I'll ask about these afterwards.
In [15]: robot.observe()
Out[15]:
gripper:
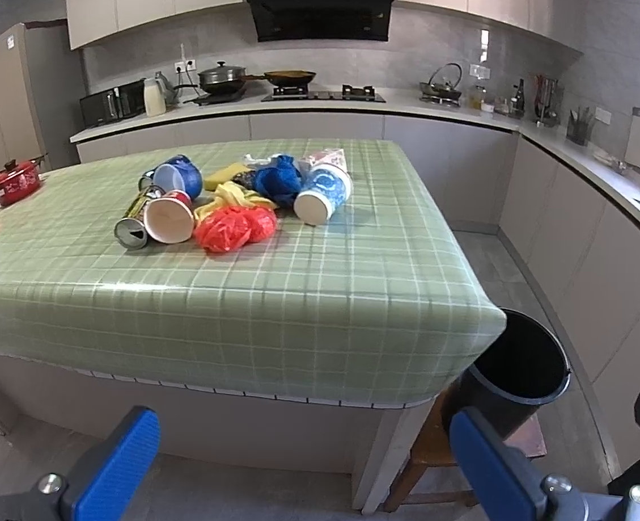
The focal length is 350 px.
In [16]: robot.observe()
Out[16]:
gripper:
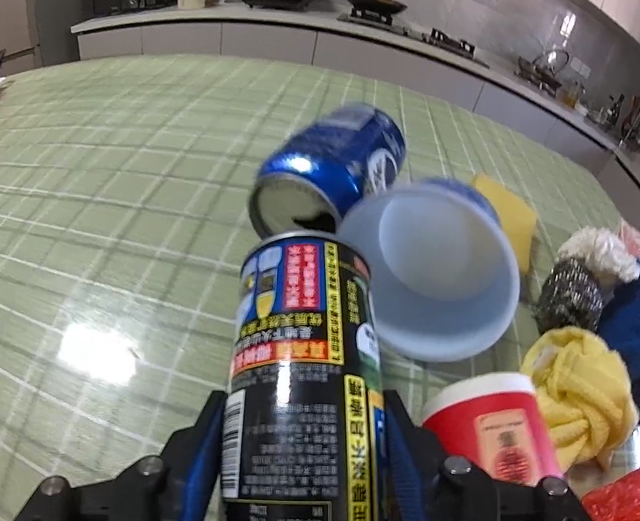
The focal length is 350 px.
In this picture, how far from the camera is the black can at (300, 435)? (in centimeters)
7.6cm
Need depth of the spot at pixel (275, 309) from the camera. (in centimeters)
10.0cm
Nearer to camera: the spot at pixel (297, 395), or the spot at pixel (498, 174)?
The spot at pixel (297, 395)
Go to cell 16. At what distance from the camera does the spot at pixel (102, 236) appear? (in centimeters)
19.6cm
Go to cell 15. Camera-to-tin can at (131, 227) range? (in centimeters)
38.9cm
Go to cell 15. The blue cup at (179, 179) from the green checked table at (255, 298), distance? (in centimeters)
25.3cm
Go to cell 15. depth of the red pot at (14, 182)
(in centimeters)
75.8cm
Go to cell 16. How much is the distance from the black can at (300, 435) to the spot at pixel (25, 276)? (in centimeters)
20.9cm
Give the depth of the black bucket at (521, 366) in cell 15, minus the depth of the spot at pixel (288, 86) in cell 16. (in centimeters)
20.0cm
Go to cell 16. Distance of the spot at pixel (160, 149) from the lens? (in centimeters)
27.0cm
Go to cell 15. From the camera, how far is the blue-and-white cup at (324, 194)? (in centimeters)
40.6cm
